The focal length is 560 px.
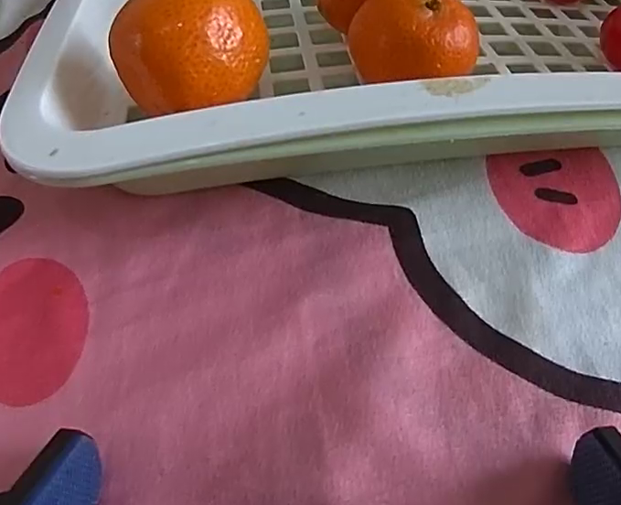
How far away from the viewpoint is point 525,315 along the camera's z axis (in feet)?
0.423

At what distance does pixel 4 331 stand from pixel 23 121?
55mm

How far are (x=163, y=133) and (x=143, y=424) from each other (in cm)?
6.4

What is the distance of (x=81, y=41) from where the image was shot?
0.165 metres

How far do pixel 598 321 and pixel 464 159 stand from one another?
0.207 feet

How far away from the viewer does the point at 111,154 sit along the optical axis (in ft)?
0.387

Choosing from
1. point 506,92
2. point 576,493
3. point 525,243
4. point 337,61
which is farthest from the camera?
point 337,61

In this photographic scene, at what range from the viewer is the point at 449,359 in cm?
12.3

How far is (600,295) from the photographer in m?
0.131

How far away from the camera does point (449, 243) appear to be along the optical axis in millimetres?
144

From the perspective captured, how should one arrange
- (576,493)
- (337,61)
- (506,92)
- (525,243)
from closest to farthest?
(576,493) → (506,92) → (525,243) → (337,61)

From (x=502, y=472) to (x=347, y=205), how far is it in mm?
81

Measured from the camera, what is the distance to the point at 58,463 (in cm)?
9.3

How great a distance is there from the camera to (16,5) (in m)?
0.232

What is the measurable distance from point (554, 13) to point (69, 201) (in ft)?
0.650

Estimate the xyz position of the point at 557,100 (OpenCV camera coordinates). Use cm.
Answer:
(5.8, -3.7, 12.1)

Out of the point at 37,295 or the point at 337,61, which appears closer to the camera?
the point at 37,295

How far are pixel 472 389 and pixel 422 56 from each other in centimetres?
8.5

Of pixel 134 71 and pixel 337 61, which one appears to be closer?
pixel 134 71

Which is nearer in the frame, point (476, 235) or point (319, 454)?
point (319, 454)

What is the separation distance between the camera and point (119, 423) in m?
0.116

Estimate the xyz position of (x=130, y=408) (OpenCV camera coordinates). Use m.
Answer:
(-0.041, 0.035, 0.118)

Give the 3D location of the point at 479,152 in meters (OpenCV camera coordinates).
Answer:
(0.049, -0.030, 0.158)
